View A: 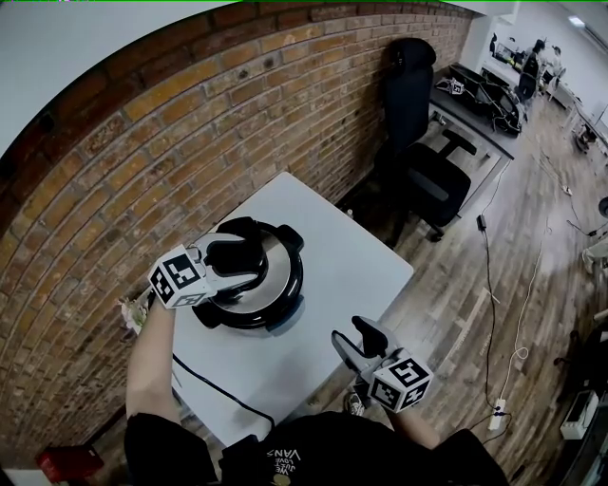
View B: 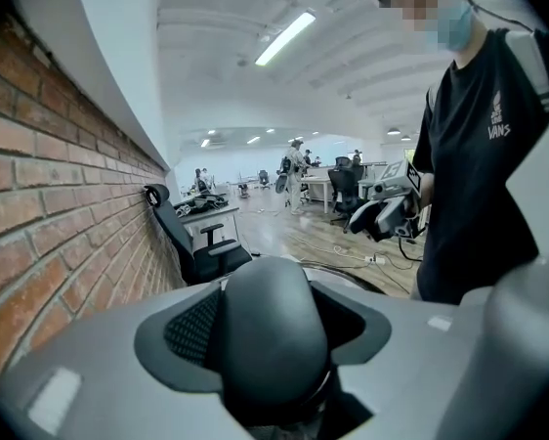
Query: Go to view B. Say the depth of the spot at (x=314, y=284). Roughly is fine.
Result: 0.1 m
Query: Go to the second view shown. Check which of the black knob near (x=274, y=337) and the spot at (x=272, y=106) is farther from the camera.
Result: the spot at (x=272, y=106)
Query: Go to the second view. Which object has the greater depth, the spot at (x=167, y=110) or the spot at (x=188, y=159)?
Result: the spot at (x=188, y=159)
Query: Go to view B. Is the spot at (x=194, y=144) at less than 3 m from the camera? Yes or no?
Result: no
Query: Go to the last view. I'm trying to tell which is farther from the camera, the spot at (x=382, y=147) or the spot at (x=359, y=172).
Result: the spot at (x=382, y=147)
